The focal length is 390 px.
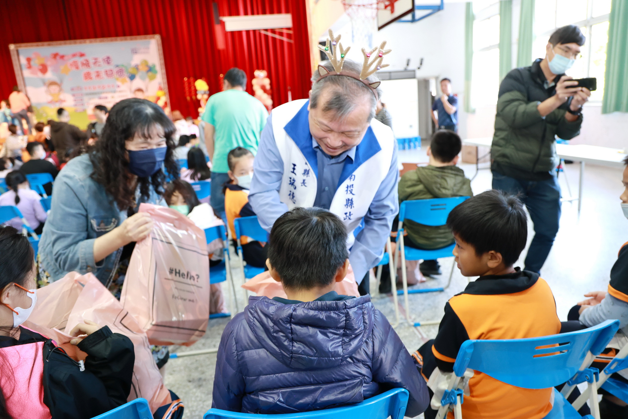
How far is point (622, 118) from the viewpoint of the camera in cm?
614

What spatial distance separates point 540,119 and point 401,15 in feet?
10.3

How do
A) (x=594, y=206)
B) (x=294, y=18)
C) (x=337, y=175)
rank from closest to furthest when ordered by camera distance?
(x=337, y=175) < (x=594, y=206) < (x=294, y=18)

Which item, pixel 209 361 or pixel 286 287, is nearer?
pixel 286 287

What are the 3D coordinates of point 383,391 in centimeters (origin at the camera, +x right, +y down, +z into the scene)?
(17, 44, 96)

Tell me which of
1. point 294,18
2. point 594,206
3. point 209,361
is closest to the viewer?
point 209,361

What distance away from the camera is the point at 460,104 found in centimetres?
1049

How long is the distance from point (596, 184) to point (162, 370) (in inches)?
236

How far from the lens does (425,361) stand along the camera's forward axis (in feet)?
4.11

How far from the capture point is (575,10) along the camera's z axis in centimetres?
681

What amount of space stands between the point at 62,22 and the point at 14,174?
879cm

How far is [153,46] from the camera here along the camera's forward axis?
10.1 m

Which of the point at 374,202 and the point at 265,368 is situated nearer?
the point at 265,368

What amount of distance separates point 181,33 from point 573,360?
11221 mm

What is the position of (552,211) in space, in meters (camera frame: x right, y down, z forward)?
(1.37, 0.01, 2.26)

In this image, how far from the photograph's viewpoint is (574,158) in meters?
3.32

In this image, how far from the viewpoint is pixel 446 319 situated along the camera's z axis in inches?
43.6

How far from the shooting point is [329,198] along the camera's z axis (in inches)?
59.4

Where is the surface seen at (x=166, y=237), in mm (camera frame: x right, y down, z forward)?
(-558, 107, 1490)

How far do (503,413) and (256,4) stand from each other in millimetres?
10771

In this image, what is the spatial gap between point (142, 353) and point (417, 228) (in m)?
1.74

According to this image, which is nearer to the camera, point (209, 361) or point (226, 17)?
point (209, 361)

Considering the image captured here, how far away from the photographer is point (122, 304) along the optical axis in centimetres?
134
